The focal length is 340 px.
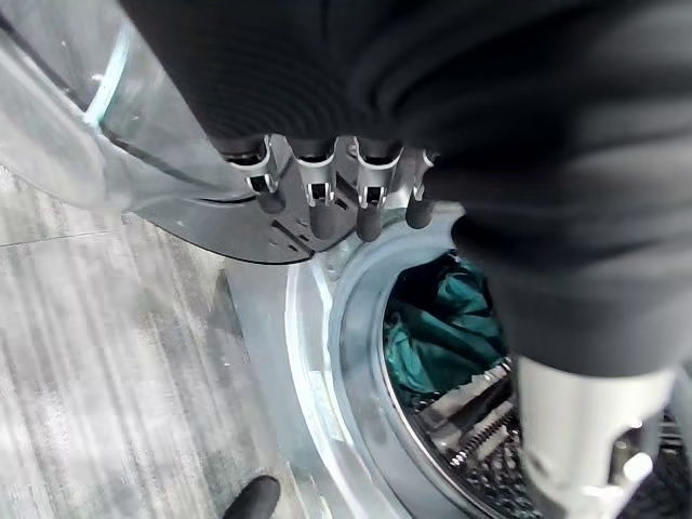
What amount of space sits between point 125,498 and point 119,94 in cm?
56.9

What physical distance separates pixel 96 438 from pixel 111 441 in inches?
0.82

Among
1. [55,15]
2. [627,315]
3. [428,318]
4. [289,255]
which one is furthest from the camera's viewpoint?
[428,318]

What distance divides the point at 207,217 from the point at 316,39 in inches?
12.80

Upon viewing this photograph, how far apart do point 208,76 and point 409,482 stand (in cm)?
42.5

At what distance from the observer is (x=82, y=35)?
0.596 feet

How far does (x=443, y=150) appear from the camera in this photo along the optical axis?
0.065 metres

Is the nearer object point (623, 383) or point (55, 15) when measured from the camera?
point (623, 383)

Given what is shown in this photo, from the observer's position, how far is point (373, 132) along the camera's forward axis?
0.251 feet

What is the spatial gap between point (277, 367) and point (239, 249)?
9.23 inches

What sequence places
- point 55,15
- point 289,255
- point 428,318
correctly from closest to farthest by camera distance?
point 55,15, point 289,255, point 428,318

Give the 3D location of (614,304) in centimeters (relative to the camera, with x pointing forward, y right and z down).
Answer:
(5.7, 4.4, 0.4)

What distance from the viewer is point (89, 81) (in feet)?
0.644

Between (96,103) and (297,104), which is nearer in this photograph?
(297,104)

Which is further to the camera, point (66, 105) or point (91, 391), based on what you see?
point (91, 391)

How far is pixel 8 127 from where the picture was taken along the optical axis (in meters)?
0.205

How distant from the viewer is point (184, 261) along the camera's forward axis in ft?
2.028

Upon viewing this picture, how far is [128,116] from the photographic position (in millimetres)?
208

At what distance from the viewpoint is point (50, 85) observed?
18.6cm

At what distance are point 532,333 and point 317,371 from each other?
0.391m

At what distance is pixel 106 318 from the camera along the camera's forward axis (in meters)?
0.544

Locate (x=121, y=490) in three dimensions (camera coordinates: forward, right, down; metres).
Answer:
(0.502, -0.348, 0.315)

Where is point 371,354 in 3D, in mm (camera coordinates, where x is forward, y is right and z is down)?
(410, 21, 91)
